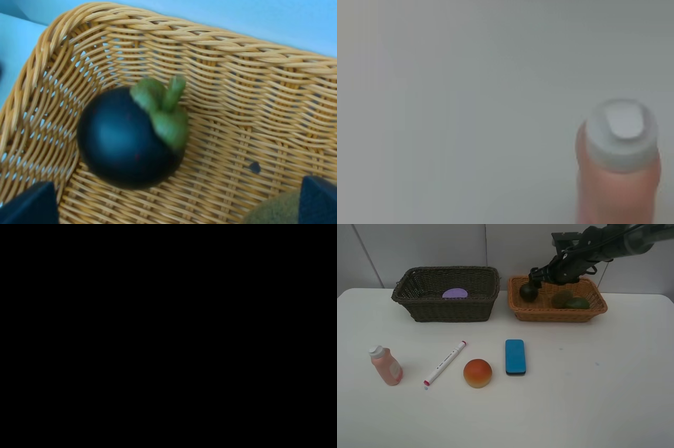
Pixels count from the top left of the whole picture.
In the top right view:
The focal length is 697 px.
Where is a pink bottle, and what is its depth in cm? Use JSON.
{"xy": [616, 209], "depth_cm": 29.1}
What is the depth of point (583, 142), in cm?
29.1
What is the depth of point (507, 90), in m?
0.446
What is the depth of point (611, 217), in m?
0.296
